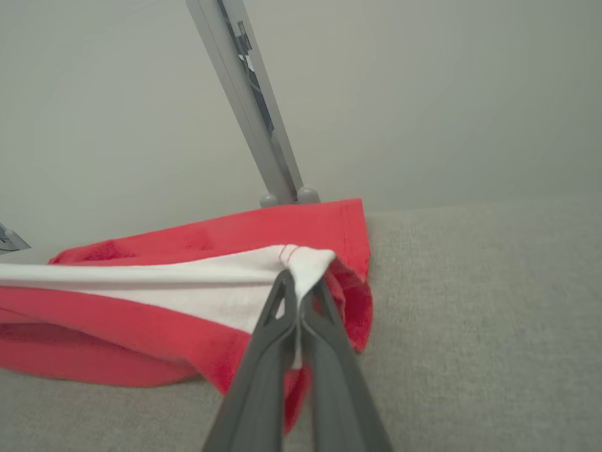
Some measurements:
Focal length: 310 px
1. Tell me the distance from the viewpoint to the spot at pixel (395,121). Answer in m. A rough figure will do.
0.46 m
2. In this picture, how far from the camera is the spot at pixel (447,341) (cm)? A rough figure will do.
14 cm
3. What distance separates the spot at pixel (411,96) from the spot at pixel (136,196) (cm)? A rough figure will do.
59 cm
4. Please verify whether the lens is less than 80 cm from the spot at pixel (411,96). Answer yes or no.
yes
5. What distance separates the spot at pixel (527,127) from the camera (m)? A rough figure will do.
0.41 m
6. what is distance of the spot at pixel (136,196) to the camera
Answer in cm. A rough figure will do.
69 cm
